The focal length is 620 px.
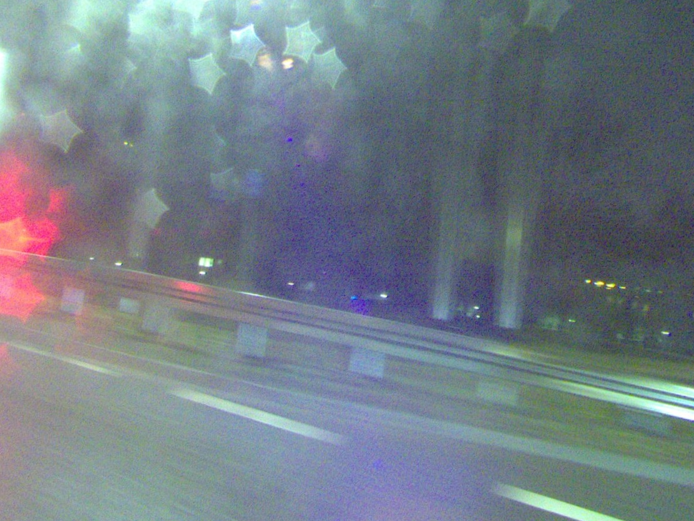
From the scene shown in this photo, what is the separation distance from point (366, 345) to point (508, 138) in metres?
14.0

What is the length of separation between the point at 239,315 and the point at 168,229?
4687 cm

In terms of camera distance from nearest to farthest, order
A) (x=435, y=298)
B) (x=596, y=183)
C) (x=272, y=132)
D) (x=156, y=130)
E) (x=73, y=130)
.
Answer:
(x=156, y=130), (x=73, y=130), (x=272, y=132), (x=435, y=298), (x=596, y=183)

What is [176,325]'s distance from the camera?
8.42 m

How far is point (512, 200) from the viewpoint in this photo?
1845 cm

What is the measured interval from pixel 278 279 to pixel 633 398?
43669mm

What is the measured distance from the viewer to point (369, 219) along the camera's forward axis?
65.1m

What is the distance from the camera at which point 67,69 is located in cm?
1064

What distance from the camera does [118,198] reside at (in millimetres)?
51441

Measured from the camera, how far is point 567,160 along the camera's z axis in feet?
220

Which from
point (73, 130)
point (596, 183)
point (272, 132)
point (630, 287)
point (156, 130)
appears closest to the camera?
point (156, 130)

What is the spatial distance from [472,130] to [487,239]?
11.0ft

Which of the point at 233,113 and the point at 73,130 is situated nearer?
the point at 73,130

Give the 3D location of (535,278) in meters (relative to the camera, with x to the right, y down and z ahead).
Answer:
(16.03, 1.44, 53.66)

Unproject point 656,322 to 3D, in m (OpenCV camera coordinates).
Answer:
(33.59, 6.36, 69.45)

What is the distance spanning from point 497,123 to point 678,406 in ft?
47.7

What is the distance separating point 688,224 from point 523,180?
46926 millimetres

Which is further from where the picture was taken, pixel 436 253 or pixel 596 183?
pixel 596 183

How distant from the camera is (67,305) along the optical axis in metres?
8.75

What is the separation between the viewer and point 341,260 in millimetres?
53633

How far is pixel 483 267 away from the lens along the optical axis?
64.7 feet

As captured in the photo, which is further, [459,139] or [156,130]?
[459,139]

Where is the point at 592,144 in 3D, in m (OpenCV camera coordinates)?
(27.99, -12.77, 71.79)
